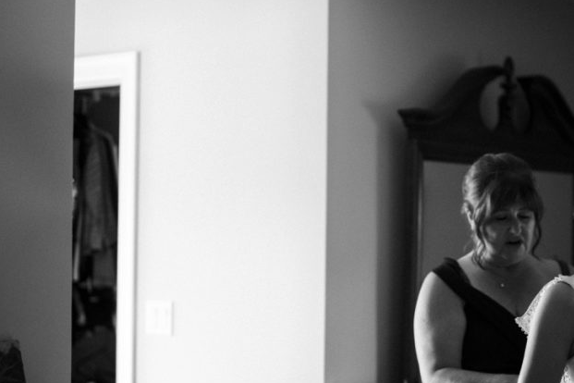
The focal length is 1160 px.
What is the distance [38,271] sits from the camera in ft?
8.58

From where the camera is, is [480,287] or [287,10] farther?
[287,10]

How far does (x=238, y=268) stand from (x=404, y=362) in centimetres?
62

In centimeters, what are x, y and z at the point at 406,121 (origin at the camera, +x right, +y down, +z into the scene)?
(38, -22, 371)

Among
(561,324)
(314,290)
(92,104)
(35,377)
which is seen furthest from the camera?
(92,104)

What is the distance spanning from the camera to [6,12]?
2.54 m

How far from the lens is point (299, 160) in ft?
11.7

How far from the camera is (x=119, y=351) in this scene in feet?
13.2

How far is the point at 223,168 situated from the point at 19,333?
1309 mm

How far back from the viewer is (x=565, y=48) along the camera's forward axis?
15.3ft

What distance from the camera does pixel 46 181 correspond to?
2637 millimetres

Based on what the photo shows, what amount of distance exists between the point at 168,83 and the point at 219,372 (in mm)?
977

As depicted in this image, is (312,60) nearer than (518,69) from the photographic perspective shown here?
Yes

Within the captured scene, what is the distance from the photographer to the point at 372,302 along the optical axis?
3.68 meters

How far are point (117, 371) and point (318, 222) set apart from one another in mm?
1002

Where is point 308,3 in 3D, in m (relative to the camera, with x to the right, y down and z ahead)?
(0.07, -0.58, 3.57)

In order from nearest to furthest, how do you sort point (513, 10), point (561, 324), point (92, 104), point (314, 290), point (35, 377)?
point (561, 324) → point (35, 377) → point (314, 290) → point (513, 10) → point (92, 104)

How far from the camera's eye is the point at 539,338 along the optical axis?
6.33 ft

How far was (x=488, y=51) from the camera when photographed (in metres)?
4.23

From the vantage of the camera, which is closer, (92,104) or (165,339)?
(165,339)

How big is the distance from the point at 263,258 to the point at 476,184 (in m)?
0.99

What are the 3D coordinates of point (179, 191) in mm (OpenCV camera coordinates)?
(-357, 2, 3881)

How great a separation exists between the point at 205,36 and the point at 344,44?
0.51m
